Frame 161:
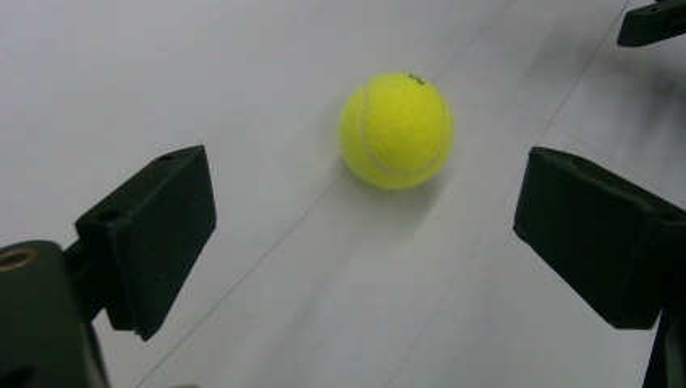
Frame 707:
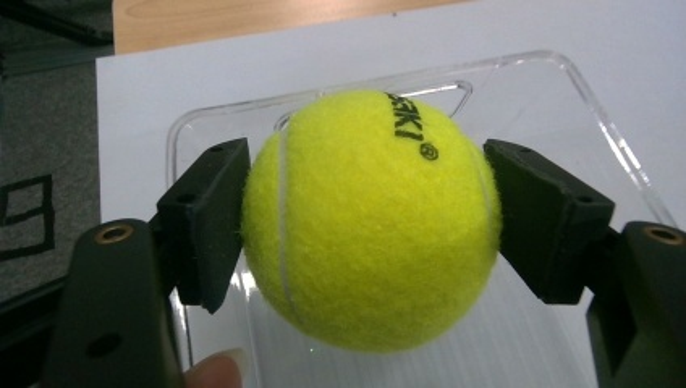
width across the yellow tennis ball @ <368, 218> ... 67 mm.
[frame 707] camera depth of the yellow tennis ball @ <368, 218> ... 75 mm.
